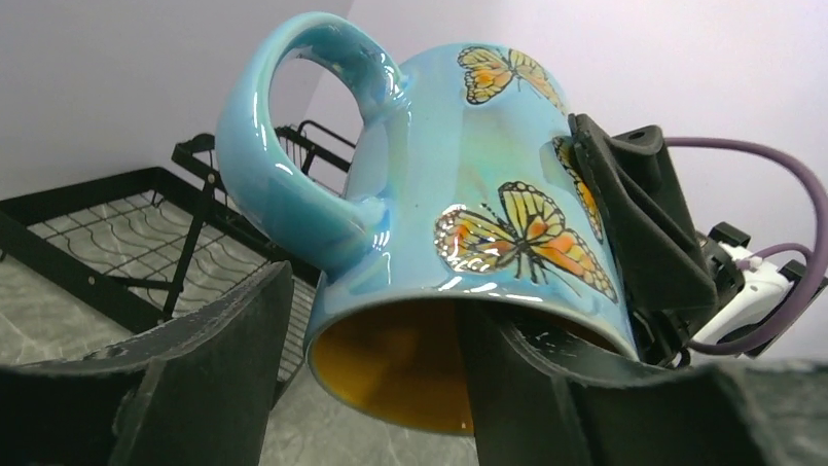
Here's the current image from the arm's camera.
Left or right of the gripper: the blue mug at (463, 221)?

right

